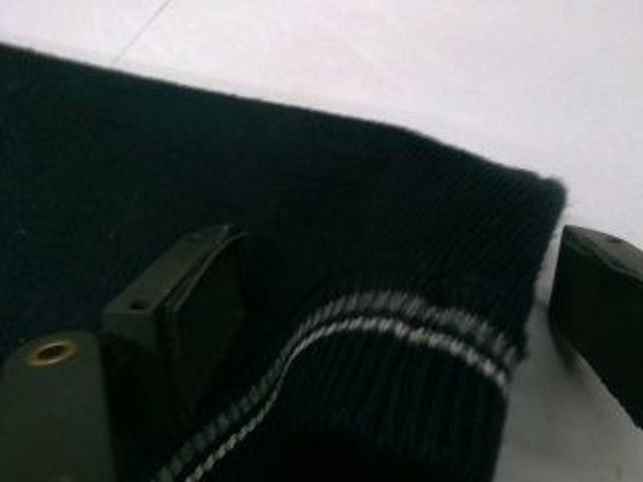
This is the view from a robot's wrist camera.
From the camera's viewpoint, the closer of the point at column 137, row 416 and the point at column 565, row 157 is the point at column 137, row 416.
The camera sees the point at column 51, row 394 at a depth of 6 centimeters.
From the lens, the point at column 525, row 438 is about 11 centimeters away.
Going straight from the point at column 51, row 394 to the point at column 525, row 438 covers 11 centimeters.
